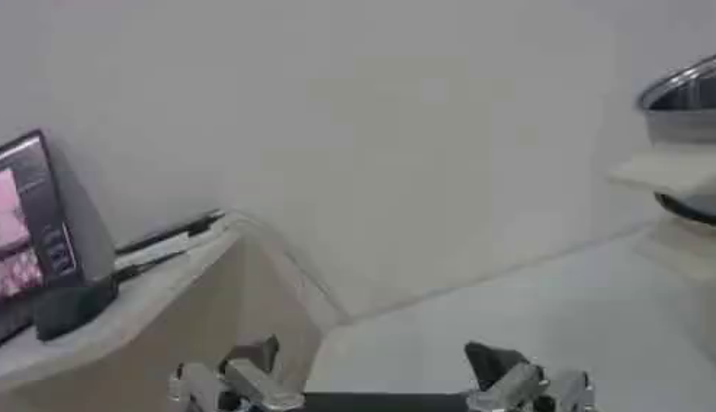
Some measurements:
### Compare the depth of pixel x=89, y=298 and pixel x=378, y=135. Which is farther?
Pixel x=378, y=135

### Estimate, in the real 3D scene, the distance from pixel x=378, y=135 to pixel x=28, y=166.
55 centimetres

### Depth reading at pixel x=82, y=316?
48 centimetres

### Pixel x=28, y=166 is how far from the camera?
75 centimetres

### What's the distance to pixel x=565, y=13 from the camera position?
59 centimetres

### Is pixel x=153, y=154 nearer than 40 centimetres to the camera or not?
No

